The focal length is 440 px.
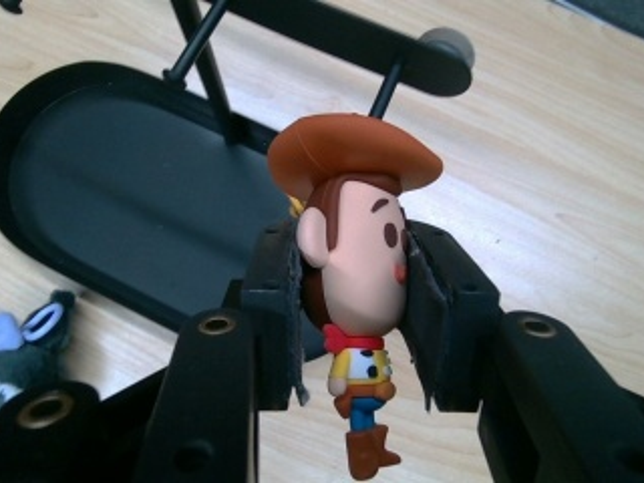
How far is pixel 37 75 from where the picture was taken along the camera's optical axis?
343mm

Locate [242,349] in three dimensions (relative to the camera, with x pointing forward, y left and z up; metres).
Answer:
(0.066, 0.012, -0.016)

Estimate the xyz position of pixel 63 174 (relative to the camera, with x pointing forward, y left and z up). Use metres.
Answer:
(0.327, 0.196, 0.051)

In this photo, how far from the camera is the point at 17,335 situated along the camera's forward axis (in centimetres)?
26.8

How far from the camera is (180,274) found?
318mm

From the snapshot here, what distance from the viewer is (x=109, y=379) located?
306 millimetres

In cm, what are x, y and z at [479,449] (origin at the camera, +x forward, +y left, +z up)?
(30.5, -11.0, -14.5)

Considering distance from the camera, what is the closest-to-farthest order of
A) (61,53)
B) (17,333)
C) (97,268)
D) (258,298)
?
(258,298) → (17,333) → (97,268) → (61,53)

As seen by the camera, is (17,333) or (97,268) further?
(97,268)

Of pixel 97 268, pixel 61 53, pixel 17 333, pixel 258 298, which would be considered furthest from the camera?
pixel 61 53

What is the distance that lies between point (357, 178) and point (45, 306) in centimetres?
27.5

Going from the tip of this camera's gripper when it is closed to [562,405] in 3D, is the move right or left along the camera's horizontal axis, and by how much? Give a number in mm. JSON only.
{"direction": "right", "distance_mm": 23}

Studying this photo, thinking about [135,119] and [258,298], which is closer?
[258,298]

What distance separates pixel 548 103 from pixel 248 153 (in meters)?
0.243

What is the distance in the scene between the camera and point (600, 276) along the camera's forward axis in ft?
1.084

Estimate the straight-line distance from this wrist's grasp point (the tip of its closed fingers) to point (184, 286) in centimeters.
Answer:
23.2

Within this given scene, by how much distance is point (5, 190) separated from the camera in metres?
0.317

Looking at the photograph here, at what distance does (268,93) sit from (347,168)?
0.923 feet

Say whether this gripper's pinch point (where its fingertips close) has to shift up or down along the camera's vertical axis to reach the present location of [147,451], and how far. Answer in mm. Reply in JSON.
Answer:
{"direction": "down", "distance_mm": 17}

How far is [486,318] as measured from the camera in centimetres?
7.5

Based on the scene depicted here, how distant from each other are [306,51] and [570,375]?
0.344 m

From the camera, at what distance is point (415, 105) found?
34.9cm

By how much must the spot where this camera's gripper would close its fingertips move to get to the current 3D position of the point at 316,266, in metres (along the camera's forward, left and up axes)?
(-0.023, 0.008, 0.001)

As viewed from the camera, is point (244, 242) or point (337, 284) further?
point (244, 242)

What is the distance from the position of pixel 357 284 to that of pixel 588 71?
37.4cm

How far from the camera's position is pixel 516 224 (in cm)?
33.5

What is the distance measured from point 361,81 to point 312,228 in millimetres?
293
